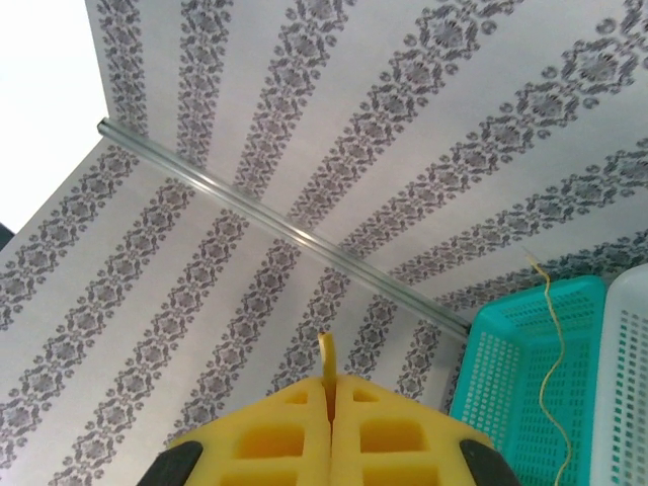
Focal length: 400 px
I'm trying to tell which is farther from the camera, the spot at pixel (273, 308) or the spot at pixel (371, 39). Answer: spot at pixel (273, 308)
40 inches: is the spot at pixel (275, 113) farther than that from the camera? Answer: no
Need depth of the spot at pixel (406, 112) from the camera. Measure in inches. Just the number. Answer: 20.6
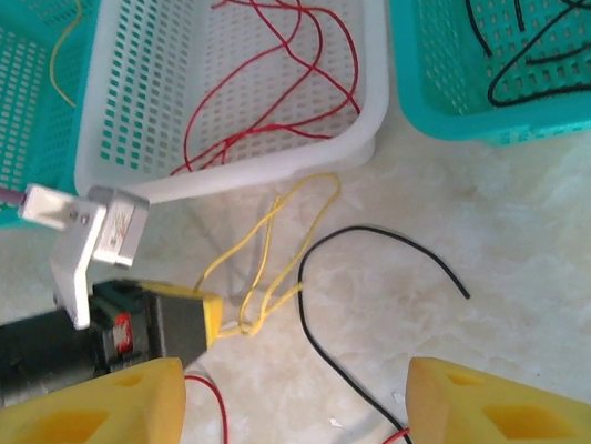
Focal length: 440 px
I'm trying to tell which is farther from the camera, the spot at pixel (150, 137) or the spot at pixel (480, 376). Answer: spot at pixel (150, 137)
30 inches: is the spot at pixel (327, 437) farther than that from the camera? Answer: no
Need depth of the spot at pixel (302, 112) from the camera. Measure in inches. Just the number. Answer: 15.5
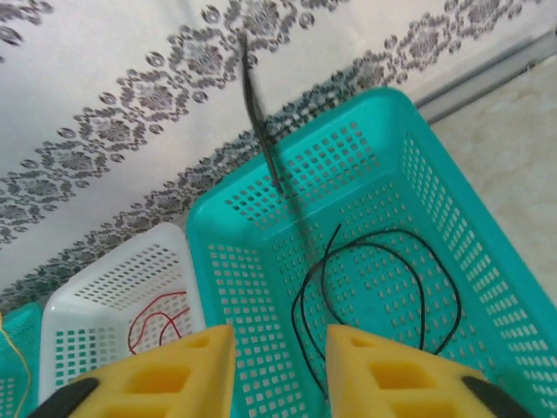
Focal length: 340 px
I'm trying to tell which is farther from the camera, the spot at pixel (40, 321) or the spot at pixel (304, 258). Answer: spot at pixel (40, 321)
20 inches: is the spot at pixel (155, 29) farther than that from the camera? Answer: no
Need depth of the spot at pixel (284, 394) from the camera. Measure in inches. Just the number. Answer: 13.5
